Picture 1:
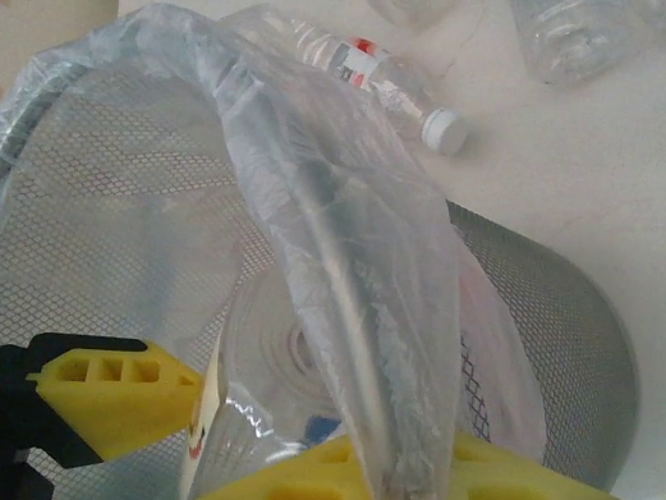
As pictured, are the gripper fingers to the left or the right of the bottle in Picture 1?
left

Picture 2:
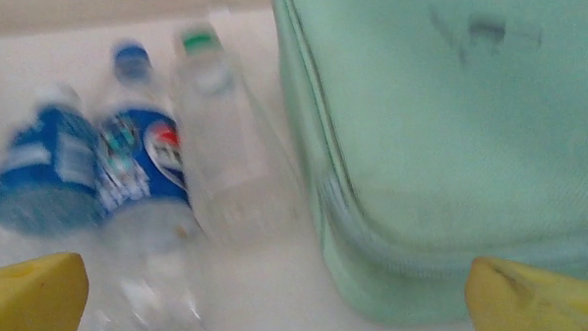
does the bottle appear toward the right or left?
left

